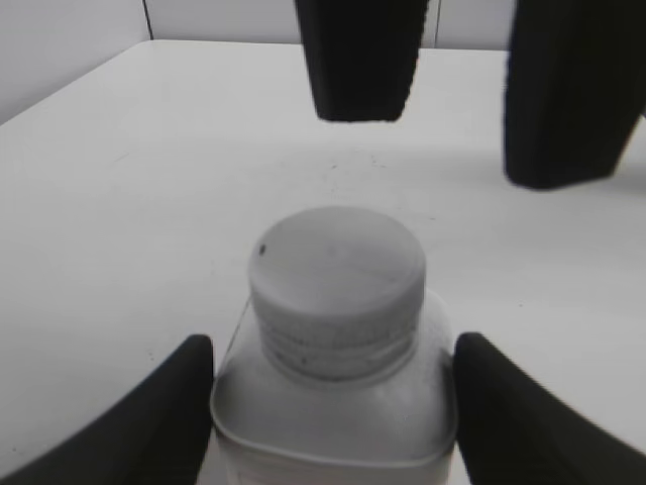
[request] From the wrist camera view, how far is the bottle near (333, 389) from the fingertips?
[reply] 2.2 centimeters.
